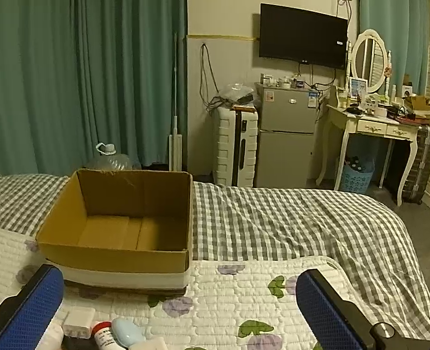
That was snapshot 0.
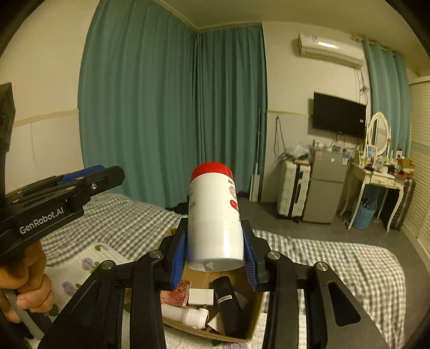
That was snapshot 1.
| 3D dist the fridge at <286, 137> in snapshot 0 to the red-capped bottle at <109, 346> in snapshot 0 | 6 feet. |
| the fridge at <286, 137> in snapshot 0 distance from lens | 6 feet. |
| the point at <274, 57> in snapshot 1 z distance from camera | 5 feet. |
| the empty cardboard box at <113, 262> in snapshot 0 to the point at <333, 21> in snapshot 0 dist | 8 feet. |
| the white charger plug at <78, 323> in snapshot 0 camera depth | 1 foot. |
